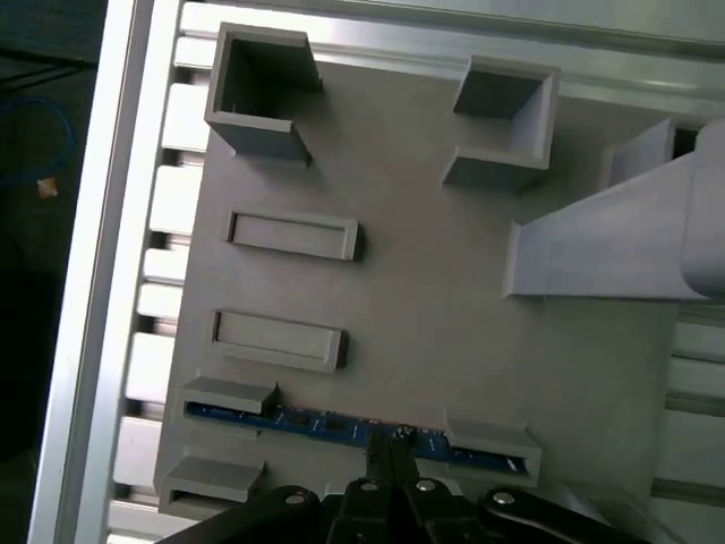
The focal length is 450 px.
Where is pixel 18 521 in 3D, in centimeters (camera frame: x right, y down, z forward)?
(-79.8, 56.9, 103.7)

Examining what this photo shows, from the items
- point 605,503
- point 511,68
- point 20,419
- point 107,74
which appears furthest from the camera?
point 20,419

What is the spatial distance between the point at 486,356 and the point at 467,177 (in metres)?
0.08

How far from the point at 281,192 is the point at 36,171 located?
1161 mm

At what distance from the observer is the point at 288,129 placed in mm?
162

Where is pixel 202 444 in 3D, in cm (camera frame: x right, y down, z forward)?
(-7.1, 7.4, 19.9)

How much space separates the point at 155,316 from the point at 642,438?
8.88 inches

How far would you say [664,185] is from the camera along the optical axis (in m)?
0.09

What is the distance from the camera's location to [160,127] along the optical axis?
0.21 m

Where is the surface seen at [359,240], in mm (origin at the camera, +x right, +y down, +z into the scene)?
(-1, -16, 198)

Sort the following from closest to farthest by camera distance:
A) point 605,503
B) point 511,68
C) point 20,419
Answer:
point 511,68, point 605,503, point 20,419

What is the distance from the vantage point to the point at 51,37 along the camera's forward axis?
1077 millimetres

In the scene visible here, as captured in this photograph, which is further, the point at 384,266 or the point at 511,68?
the point at 384,266

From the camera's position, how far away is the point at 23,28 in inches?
42.59

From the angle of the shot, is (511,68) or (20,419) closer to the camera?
(511,68)

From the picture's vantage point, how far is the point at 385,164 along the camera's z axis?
0.651 ft

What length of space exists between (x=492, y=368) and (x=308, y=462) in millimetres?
91

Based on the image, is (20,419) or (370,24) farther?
(20,419)

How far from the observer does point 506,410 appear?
195 millimetres

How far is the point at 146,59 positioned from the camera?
0.21m

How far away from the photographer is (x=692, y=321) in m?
0.20

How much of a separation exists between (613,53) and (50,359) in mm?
1228

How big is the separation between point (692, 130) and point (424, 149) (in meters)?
0.10
